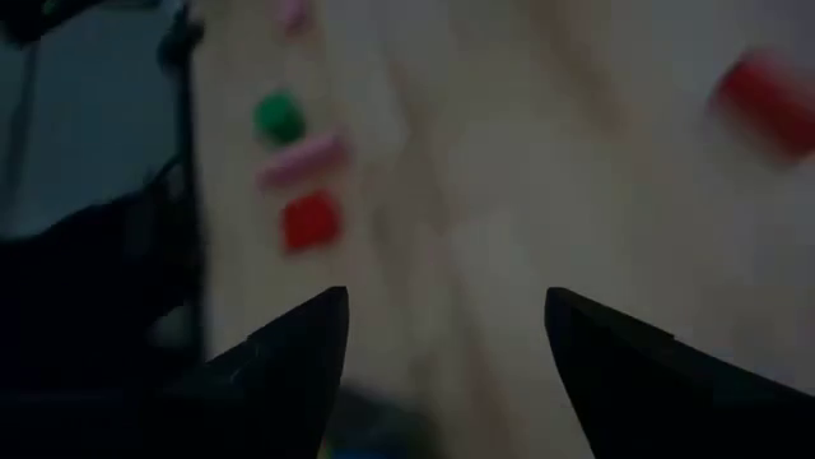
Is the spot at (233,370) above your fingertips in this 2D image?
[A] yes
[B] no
B
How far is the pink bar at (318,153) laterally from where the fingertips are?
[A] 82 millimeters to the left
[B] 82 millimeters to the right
A
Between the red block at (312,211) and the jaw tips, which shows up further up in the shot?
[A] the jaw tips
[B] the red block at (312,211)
B
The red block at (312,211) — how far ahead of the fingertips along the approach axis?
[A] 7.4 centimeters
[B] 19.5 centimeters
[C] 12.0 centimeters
B
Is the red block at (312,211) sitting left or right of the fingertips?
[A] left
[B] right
A
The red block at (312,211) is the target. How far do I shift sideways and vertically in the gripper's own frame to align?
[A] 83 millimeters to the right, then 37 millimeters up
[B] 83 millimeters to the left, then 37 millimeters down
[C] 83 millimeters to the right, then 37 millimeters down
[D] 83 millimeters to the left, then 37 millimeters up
B
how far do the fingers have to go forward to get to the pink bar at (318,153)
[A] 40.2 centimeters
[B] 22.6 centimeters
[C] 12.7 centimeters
B
